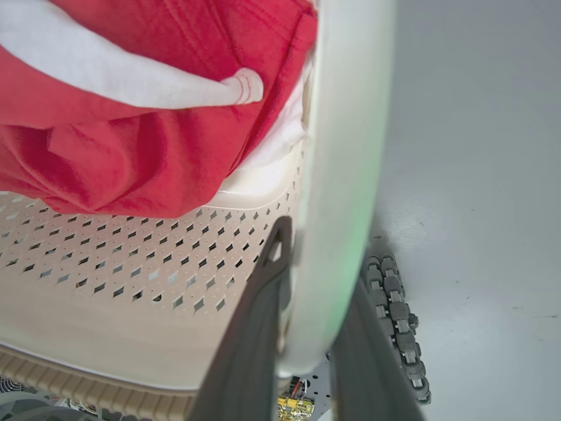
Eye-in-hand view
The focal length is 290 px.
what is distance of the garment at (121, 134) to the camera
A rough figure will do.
I'd estimate 6 inches.
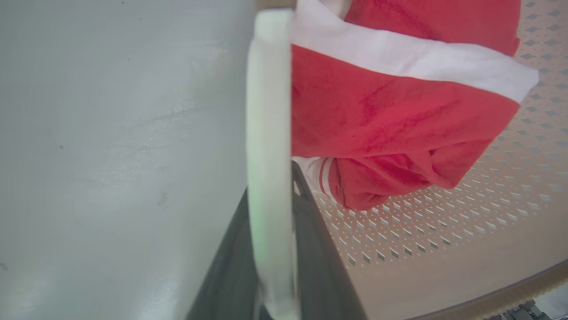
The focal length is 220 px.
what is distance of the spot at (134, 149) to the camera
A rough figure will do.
I'd estimate 9 inches.
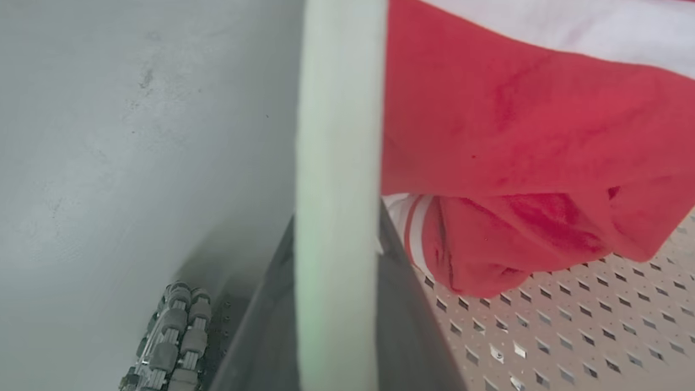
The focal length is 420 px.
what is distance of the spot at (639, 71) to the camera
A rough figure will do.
I'd estimate 7 inches.
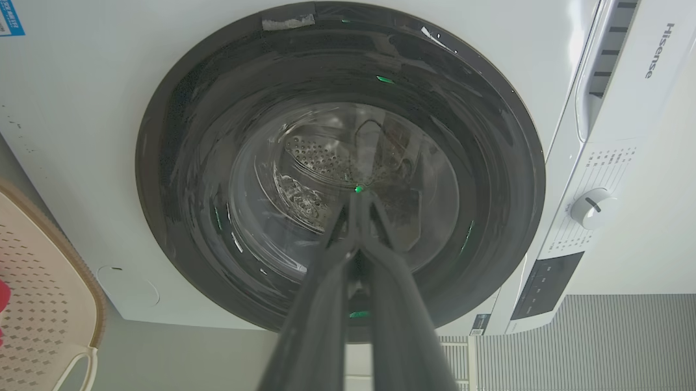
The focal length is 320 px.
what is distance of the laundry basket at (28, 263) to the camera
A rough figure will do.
I'd estimate 16 inches.
